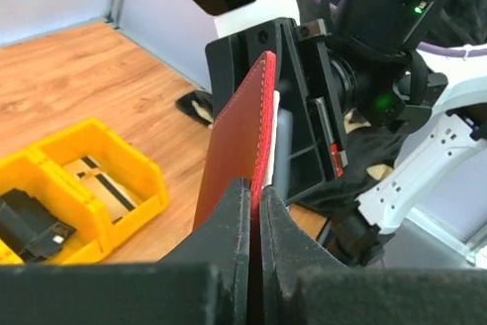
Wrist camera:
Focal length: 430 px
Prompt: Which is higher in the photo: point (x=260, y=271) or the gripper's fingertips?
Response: the gripper's fingertips

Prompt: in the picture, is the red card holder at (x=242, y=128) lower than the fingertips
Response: no

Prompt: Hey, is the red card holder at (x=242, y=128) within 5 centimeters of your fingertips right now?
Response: yes

